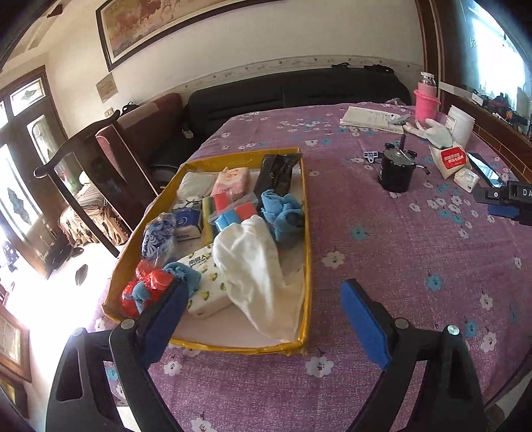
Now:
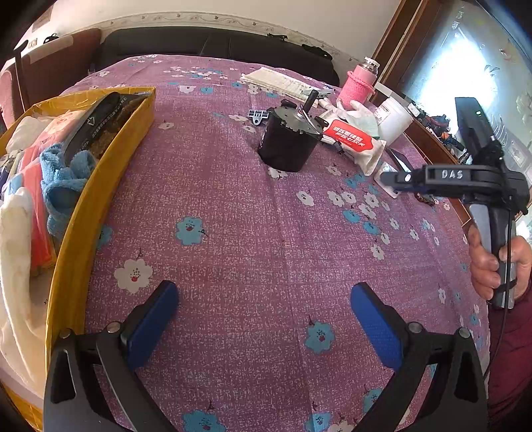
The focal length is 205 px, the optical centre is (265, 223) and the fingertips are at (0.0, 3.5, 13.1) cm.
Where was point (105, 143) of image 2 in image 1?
[283, 189]
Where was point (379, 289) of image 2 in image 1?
[467, 257]
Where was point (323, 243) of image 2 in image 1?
[429, 231]
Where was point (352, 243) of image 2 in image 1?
[447, 230]
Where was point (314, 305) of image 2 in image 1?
[430, 265]
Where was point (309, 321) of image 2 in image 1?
[428, 274]
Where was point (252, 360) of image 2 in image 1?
[402, 294]
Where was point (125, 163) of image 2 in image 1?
[306, 201]
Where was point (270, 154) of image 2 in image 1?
[387, 183]
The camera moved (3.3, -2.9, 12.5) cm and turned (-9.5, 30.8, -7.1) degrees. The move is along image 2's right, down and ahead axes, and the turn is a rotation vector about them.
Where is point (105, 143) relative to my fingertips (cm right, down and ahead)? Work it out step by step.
Match in image 1: (283, 189)
Lens distortion: too large to triangulate
Estimated depth ≈ 14.0 cm
Right of the camera ≈ -15.2 cm
Down from the camera ≈ -7.6 cm
From the fingertips = (right, down, depth) − fingertips = (-15.2, -7.6, 14.0) − (0.0, 3.5, 13.1) = (-15.2, -11.1, 0.9) cm
Is that point where the fingertips would close? no
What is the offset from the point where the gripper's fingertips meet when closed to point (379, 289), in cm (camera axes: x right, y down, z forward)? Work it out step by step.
Match in image 1: (467, 257)
Lens distortion: too large to triangulate
Estimated depth ≈ 15.9 cm
Right of the camera ≈ 10.5 cm
Down from the camera ≈ 6.1 cm
From the fingertips = (right, down, depth) − fingertips = (10.5, 6.1, 15.9) − (0.0, 3.5, 13.1) = (10.5, 2.6, 2.8) cm
Is that point where the fingertips would close? no
